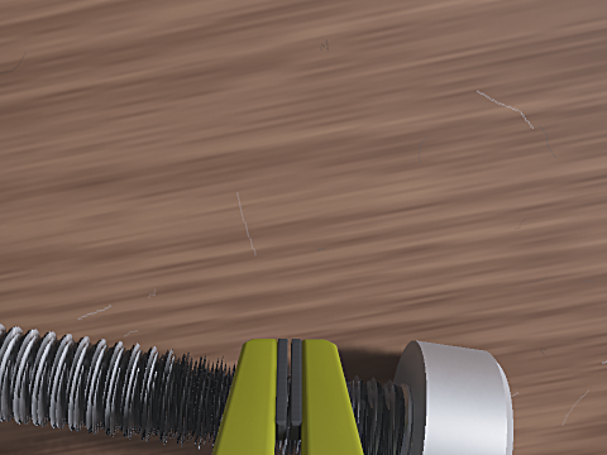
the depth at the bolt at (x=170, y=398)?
14.7 centimetres
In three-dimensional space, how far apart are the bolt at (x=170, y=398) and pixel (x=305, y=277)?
4.1 centimetres
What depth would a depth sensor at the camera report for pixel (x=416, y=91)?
15.7 centimetres
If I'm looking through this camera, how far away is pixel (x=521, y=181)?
16.2 centimetres
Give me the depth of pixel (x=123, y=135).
15.9 centimetres
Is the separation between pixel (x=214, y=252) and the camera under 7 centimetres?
no
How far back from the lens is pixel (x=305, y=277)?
16.8 centimetres
